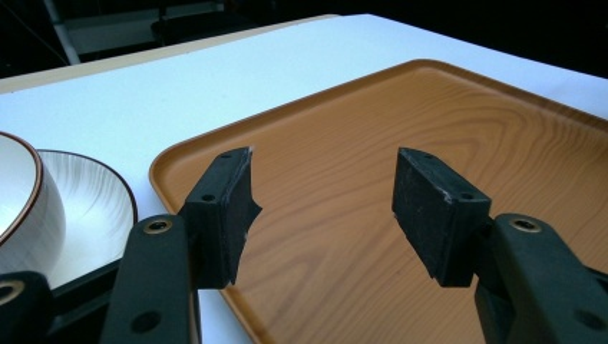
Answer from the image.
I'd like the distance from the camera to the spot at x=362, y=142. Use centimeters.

27.6

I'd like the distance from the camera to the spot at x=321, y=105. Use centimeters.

32.4

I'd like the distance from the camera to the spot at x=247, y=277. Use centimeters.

17.1

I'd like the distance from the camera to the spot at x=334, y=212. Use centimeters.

21.0

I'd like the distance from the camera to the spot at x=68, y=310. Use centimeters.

6.3

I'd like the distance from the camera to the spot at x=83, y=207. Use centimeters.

19.7

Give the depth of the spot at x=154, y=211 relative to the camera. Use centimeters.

20.8

